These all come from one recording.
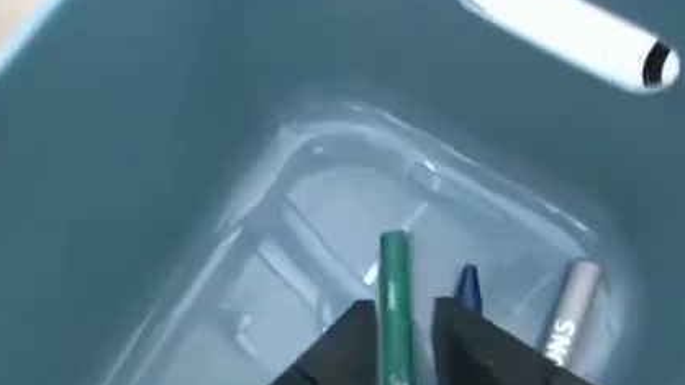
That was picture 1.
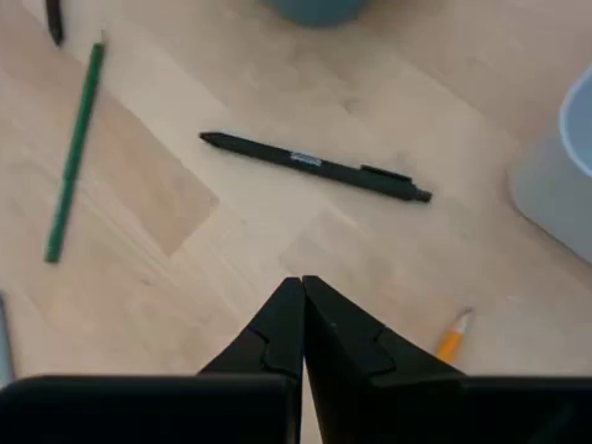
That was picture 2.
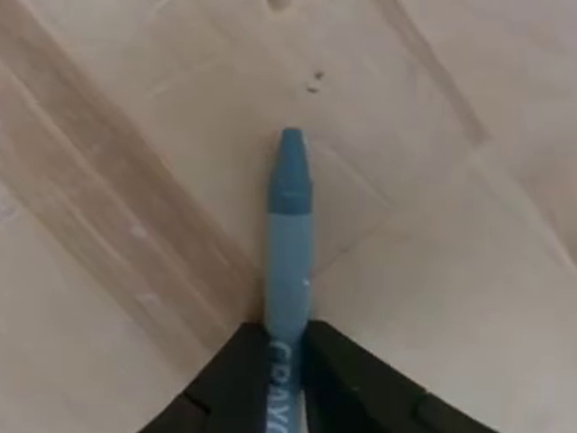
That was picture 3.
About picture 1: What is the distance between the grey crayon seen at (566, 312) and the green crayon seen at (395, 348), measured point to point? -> 0.047m or so.
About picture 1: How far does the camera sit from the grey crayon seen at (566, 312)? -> The camera is 0.138m from the grey crayon seen at (566, 312).
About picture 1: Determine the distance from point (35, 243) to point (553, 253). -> Somewhere around 0.127m.
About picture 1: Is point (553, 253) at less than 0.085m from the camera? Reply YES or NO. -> NO
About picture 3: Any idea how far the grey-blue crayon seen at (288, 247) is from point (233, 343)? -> I get 0.019m.
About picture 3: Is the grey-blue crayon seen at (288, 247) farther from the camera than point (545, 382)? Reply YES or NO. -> NO
